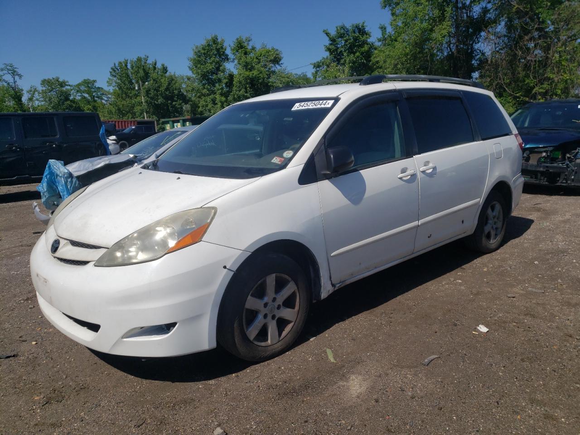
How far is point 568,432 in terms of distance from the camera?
2340 mm

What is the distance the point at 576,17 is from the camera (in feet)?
58.8

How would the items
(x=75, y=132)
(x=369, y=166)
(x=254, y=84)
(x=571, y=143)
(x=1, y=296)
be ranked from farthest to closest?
(x=254, y=84), (x=75, y=132), (x=571, y=143), (x=1, y=296), (x=369, y=166)

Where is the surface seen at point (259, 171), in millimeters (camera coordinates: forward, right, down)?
(3162, -214, -321)

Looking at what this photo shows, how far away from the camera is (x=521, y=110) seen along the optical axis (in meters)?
9.74

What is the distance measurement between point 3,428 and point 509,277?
4.26 meters

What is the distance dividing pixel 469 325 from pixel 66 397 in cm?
289

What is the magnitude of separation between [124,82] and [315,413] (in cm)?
6563

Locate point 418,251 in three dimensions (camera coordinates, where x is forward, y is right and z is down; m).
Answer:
(4.10, 1.17, 0.31)

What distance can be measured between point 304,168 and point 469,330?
176 centimetres

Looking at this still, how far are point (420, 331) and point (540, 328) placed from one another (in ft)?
3.01

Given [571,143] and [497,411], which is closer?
[497,411]

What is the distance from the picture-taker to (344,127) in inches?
138

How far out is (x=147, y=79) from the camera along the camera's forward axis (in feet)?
185

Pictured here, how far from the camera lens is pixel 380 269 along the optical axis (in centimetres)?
379

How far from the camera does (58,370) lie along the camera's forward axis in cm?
312

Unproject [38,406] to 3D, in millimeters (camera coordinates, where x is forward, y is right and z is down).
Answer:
(2732, -1520, 1139)

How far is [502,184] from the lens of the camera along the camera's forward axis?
494 centimetres

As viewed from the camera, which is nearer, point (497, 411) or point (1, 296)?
point (497, 411)

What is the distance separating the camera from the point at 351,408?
2.59 meters

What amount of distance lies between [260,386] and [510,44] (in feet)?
70.2

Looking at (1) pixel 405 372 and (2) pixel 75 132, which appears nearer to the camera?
(1) pixel 405 372

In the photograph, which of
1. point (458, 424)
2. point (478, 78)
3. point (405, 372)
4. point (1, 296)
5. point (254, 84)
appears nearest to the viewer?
point (458, 424)
